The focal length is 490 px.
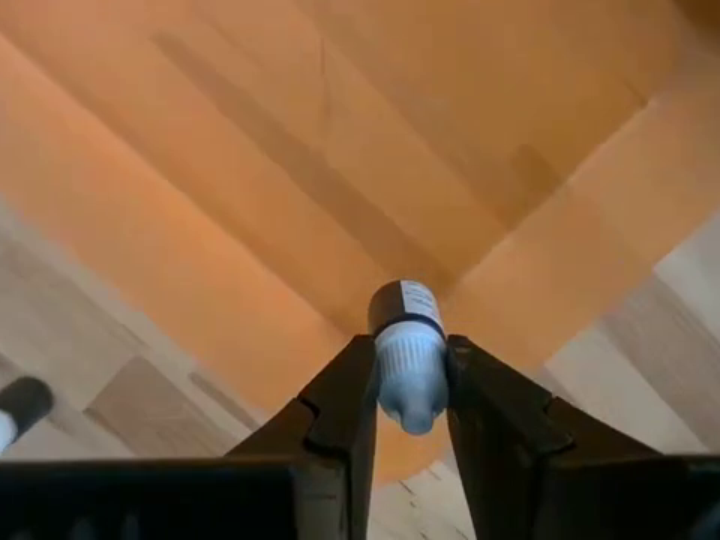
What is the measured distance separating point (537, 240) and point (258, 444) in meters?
0.152

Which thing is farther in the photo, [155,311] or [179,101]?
[155,311]

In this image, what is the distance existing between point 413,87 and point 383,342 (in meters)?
0.104

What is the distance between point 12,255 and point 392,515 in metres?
0.192

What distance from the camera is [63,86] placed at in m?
0.169

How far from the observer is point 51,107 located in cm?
17.2

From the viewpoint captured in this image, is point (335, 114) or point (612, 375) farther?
point (612, 375)

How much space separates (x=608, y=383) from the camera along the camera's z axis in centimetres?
20.2

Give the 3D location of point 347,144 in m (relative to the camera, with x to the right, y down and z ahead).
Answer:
(-0.005, -0.045, 0.175)

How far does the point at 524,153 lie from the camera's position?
176 mm

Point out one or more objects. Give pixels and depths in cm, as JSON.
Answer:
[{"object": "small dropper bottle", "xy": [407, 353], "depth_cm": 10.0}, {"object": "orange tray", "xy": [255, 135], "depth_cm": 17.4}]

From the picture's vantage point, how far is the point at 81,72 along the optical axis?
0.551ft

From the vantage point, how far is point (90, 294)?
19.1cm

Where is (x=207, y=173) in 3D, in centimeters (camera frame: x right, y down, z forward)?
(-5.6, -3.5, 17.8)

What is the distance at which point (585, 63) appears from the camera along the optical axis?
0.168 m

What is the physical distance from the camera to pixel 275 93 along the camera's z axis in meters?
0.170

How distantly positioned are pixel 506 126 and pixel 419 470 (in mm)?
147

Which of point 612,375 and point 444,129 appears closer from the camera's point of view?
point 444,129
